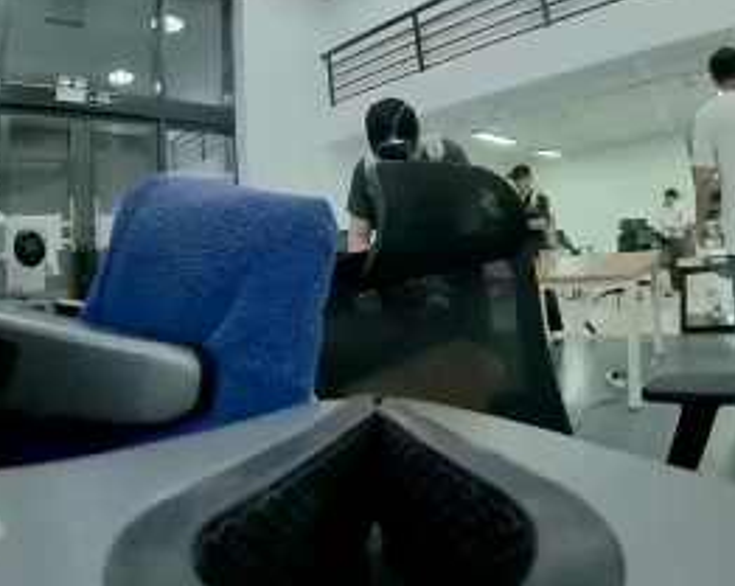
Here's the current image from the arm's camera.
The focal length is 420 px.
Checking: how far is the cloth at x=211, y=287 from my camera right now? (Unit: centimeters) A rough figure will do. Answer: 14 centimeters
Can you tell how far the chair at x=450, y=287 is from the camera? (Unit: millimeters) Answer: 651 millimeters
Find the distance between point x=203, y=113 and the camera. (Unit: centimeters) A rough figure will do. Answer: 443 centimeters
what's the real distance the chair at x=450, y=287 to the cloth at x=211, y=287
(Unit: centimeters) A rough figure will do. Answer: 54 centimeters
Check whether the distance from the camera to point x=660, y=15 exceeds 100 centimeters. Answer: Yes
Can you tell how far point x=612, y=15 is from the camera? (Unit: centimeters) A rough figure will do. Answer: 280 centimeters
